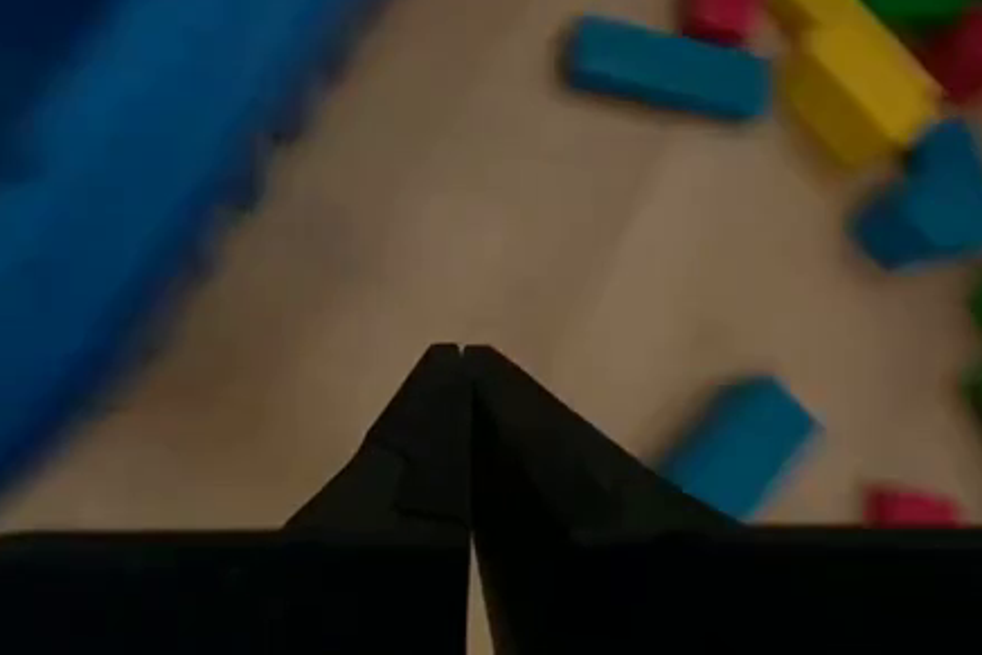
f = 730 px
Question: Measure longest side of the small yellow block seen at <856, 100>. No need to be exact.
Answer: 6cm

